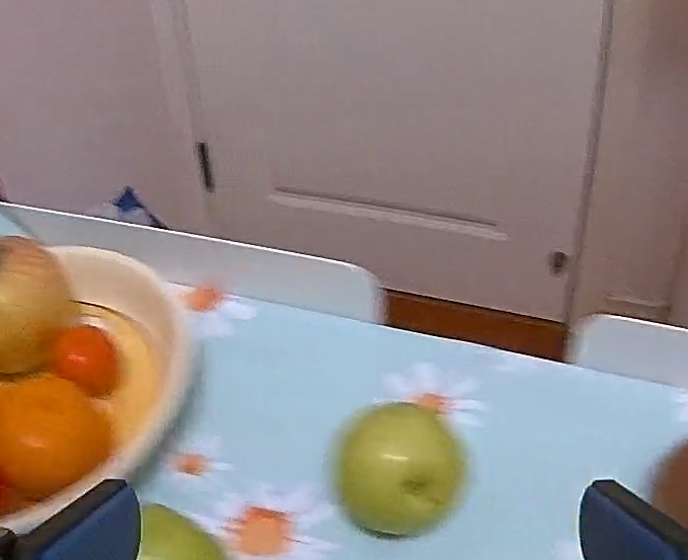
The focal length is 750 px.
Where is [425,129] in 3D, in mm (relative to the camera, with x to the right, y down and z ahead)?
(143, -266, 1310)

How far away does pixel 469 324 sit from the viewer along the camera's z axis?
1.49m

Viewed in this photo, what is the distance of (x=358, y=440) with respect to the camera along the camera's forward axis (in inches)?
11.55

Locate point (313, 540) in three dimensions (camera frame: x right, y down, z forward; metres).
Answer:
(-0.013, 0.110, 0.307)

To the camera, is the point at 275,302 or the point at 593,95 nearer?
the point at 275,302

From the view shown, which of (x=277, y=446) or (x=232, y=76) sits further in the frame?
(x=232, y=76)

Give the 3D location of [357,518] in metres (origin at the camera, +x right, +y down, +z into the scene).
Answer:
(0.005, 0.097, 0.296)

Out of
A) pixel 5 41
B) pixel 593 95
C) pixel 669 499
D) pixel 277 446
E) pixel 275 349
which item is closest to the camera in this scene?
pixel 669 499

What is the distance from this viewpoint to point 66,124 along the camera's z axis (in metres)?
1.19

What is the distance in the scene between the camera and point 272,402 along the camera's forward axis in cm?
36.9

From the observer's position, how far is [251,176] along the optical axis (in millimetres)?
1514

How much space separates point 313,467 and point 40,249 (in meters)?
0.18

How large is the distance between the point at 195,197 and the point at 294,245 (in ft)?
0.77

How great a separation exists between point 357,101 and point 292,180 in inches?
9.33

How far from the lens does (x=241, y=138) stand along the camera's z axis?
1.46m

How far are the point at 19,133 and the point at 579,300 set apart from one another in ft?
3.44

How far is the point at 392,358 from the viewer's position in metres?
0.39

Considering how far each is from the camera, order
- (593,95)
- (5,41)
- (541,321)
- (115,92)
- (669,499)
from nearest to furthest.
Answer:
1. (669,499)
2. (5,41)
3. (593,95)
4. (115,92)
5. (541,321)

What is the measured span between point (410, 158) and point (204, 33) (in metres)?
0.45

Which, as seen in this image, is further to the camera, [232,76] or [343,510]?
[232,76]

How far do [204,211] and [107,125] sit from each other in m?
0.36

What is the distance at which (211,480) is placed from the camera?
0.34 meters

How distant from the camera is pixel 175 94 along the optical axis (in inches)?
56.40
